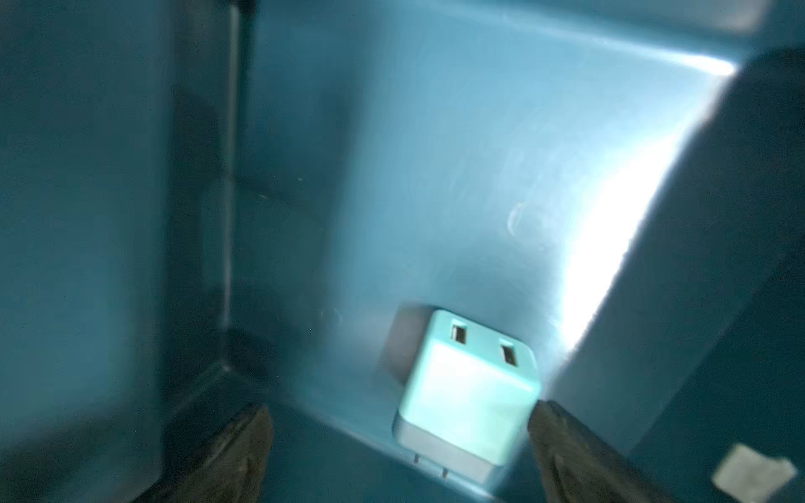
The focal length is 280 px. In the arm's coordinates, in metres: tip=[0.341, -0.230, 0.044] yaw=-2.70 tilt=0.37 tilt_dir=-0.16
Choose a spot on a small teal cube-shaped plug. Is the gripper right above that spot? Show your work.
Small teal cube-shaped plug: pixel (468, 388)
Spot straight below the gripper: (403, 404)
Offset right in the image ≈ 0.022 m
Offset up in the image ≈ 0.011 m
Image right, in the arm's axes = (cos(yaw), sin(yaw)) = (cos(-2.70), sin(-2.70)) = (-0.904, -0.427)
Image up, in the arm's axes = (-sin(yaw), cos(yaw)) = (0.427, -0.904)
Move = offset right · image right + offset up · image up = 0.022 · (-0.904, -0.427) + 0.011 · (0.427, -0.904) = (-0.015, -0.019) m
Goal = tip + move = (0.341, -0.230) + (-0.015, -0.019) = (0.326, -0.249) m
Distance to move = √((-0.015)² + (-0.019)²) = 0.024 m
Lined up (within 0.02 m)? 0.024 ≥ 0.02, so no
